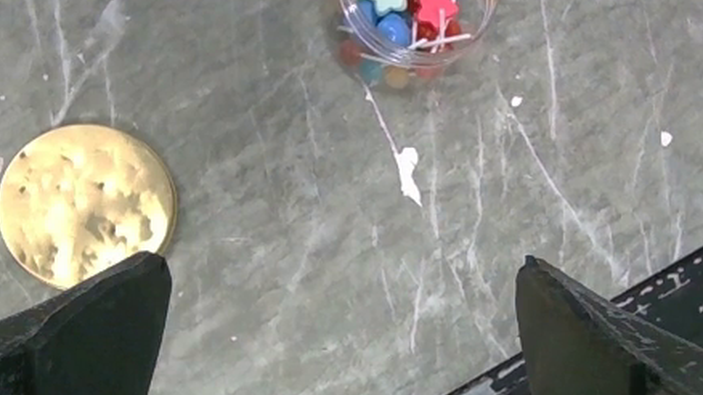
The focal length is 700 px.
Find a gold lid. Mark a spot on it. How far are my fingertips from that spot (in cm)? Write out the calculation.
Where the fingertips would meet: pixel (338, 267), depth ≈ 14.9 cm
Gold lid: pixel (89, 203), depth ≈ 34.0 cm
Forward = object depth − fingertip depth = 34.0 − 14.9 = 19.1 cm
Right of the fingertips ≈ -13.1 cm
Down from the fingertips ≈ -0.9 cm
Straight-line distance = √(forward² + right² + down²) = √(19.1² + (-13.1)² + (-0.9)²) = 23.2 cm
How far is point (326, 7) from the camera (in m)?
0.398
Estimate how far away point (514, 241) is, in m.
0.409
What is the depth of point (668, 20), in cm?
45.7
